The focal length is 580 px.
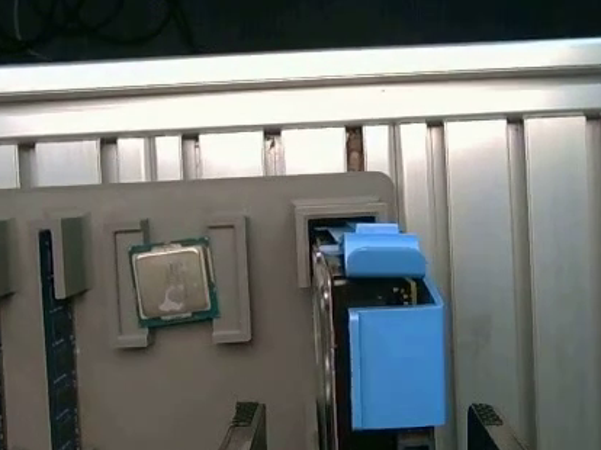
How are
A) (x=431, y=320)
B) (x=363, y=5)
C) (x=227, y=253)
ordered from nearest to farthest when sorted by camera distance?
(x=431, y=320) < (x=227, y=253) < (x=363, y=5)

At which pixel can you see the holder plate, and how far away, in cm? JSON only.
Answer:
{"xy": [160, 428], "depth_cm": 28.1}

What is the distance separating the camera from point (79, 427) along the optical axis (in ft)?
0.92

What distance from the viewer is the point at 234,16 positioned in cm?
109.2

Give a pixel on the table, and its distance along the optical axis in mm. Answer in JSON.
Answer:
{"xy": [594, 283], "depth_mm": 280}

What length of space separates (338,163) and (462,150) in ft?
0.20

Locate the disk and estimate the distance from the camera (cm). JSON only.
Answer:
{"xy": [391, 370], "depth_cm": 12.3}

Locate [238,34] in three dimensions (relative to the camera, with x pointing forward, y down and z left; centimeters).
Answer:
(109.4, -36.7, 11.8)

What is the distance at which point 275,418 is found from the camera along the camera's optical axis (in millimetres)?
280

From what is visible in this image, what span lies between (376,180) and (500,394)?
124 mm

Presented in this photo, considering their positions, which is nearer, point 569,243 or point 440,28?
point 569,243

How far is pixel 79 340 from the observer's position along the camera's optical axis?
0.28m

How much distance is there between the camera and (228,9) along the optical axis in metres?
1.09

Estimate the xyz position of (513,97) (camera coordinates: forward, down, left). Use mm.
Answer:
(275, -63, -105)

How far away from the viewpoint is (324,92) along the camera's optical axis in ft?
0.91

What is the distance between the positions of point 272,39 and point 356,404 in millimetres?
1049

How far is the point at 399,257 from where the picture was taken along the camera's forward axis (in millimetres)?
117

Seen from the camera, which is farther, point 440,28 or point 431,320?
point 440,28

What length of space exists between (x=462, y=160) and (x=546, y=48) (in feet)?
0.23

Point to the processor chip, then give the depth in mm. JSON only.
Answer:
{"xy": [174, 283], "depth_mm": 264}

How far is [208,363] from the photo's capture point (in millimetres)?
278
